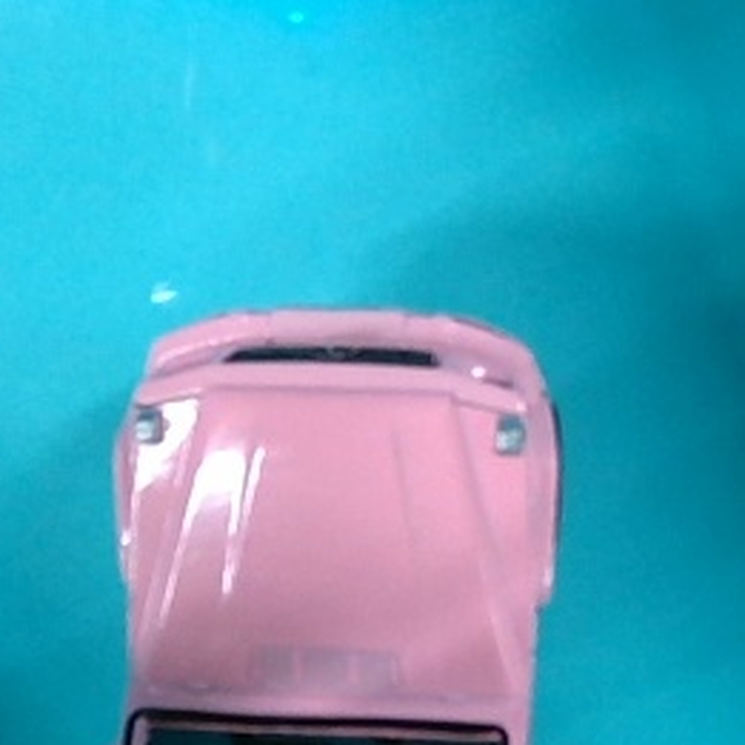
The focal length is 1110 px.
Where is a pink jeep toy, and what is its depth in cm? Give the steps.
Location: (335, 472)
Edge pixels: (126, 584), (546, 596)
Size in the image = sqrt((546 - 126)^2 + (596 - 584)^2) = 420 px
True size: about 4.9 cm
Depth = focal length * true size / size in the image = 1110 * 4.9 / 420 = 12.9 cm
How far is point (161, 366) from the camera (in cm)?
13.1
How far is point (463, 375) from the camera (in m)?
0.130
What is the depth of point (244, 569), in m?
0.127
